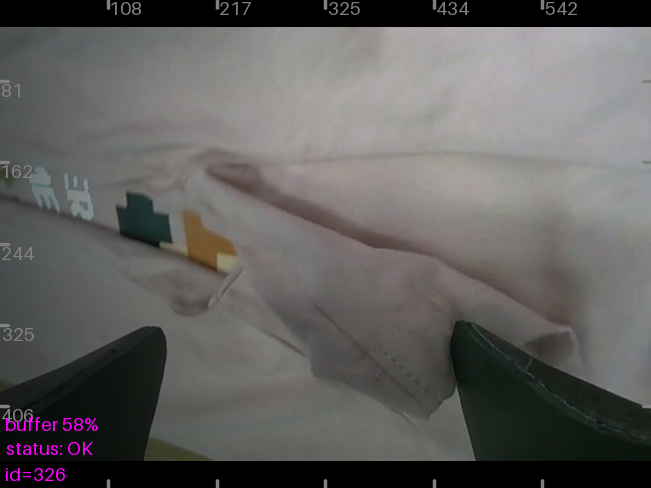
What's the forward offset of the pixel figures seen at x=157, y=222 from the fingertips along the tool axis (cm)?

Approximately 6.7 centimeters.

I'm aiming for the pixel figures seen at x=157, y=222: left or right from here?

Left.

